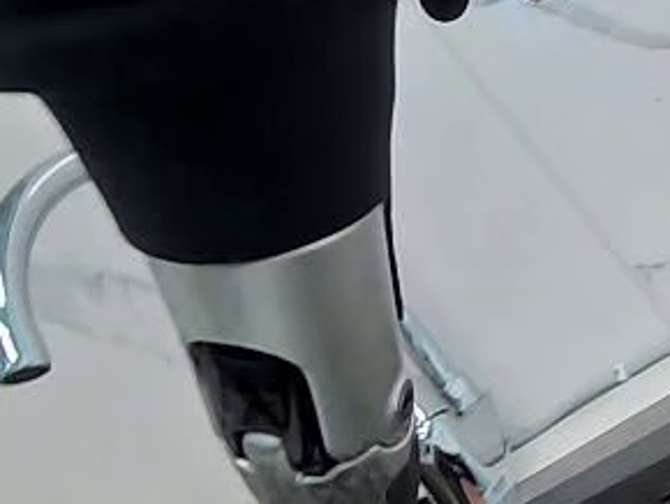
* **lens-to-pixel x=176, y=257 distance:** 57 mm
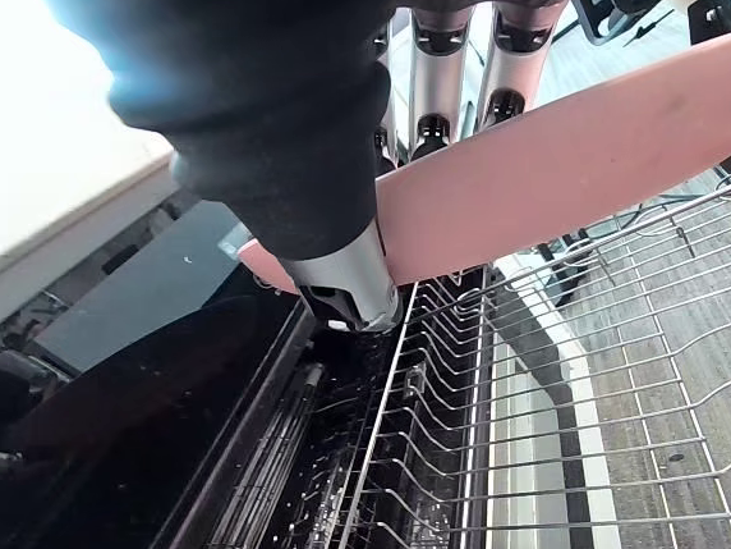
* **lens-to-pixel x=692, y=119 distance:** 77 mm
